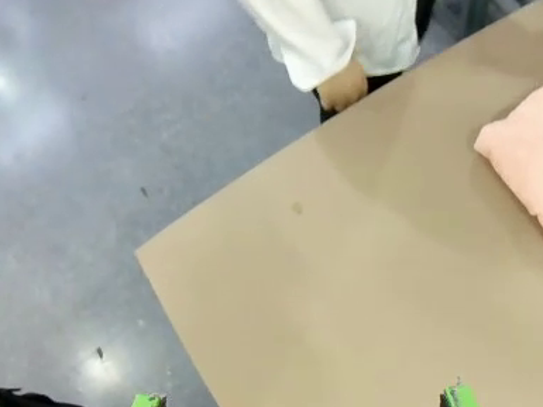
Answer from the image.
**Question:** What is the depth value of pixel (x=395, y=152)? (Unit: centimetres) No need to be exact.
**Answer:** 79 cm

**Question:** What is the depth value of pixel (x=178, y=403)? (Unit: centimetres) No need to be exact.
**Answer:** 158 cm

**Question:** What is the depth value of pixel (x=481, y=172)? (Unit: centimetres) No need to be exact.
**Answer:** 75 cm

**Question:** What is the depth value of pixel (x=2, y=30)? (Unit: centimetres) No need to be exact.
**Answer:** 256 cm

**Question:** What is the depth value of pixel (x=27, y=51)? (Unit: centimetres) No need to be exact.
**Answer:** 241 cm

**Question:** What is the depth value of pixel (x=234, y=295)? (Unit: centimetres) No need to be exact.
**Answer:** 76 cm

